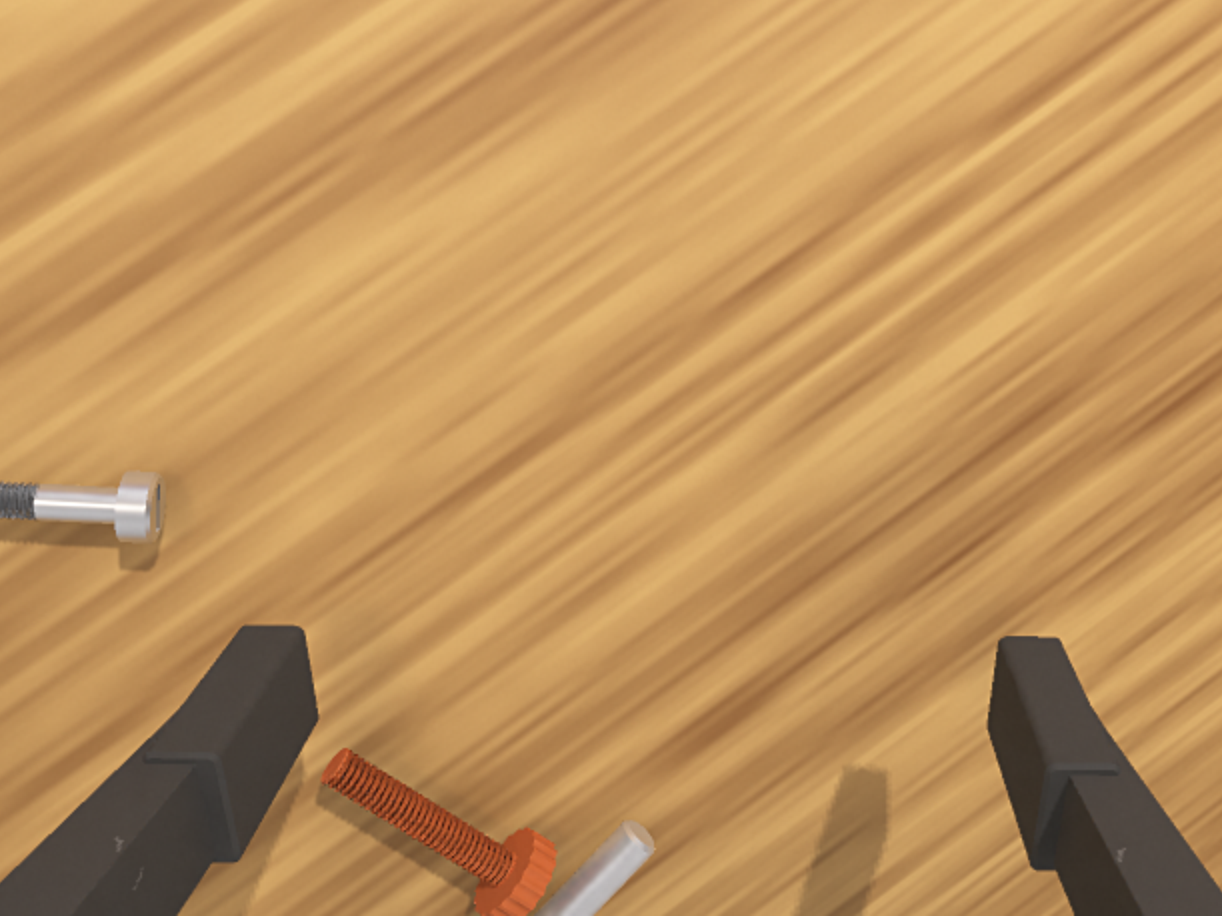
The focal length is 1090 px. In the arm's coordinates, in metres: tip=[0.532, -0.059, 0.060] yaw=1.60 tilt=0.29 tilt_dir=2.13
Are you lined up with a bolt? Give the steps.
Bolt: at (495, 863)
Where the gripper would land: (620, 584)
Error right in the picture ≈ -0.021 m
Error up in the picture ≈ -0.041 m
Picture right, in the arm's axes = (cos(yaw), sin(yaw)) = (cos(1.60), sin(1.60)) = (-0.029, 1.000)
Picture up, in the arm's axes = (-sin(yaw), cos(yaw)) = (-1.000, -0.029)
Move = error right × picture right + error up × picture up = -0.021 × (-0.029, 1.000) + (-0.041) × (-1.000, -0.029) = (0.042, -0.020) m
Target = tip + move = (0.532, -0.059) + (0.042, -0.020) = (0.574, -0.079) m
Length of the move = √(0.042² + (-0.020)²) = 0.047 m
Lined up (within 0.02 m)? 0.047 ≥ 0.02, so no
